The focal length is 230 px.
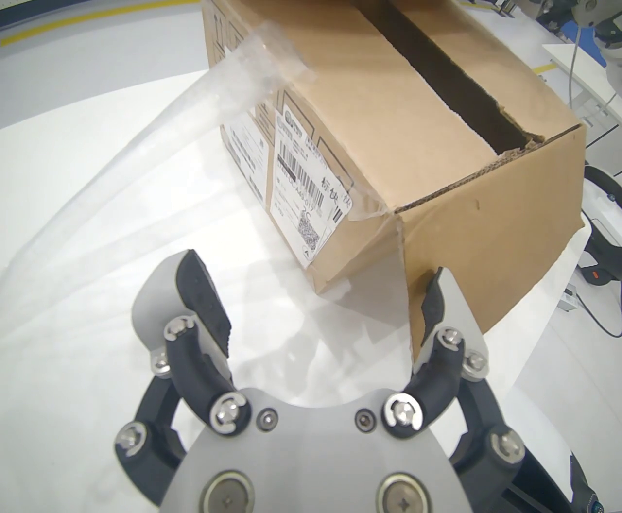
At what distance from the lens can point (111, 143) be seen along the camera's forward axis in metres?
0.259

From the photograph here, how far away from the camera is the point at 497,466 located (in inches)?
2.40

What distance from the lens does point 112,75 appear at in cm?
110.4

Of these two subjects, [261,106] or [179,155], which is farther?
[179,155]

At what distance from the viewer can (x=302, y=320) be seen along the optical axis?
0.252m

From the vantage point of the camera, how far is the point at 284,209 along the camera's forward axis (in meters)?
0.234

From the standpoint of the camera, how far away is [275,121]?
16.9cm

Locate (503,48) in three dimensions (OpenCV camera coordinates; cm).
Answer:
(16.2, -18.2, 18.0)

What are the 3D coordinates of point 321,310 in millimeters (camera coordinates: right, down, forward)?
(6, 60, 262)

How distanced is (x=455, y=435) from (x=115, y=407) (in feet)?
1.073

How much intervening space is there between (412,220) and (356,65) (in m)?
0.122

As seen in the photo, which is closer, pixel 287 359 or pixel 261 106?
pixel 261 106

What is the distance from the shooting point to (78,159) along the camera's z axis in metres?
0.243

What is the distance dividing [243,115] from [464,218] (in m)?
0.210

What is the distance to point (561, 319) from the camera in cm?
116.2

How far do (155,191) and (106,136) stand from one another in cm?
9.8

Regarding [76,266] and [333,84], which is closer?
[333,84]
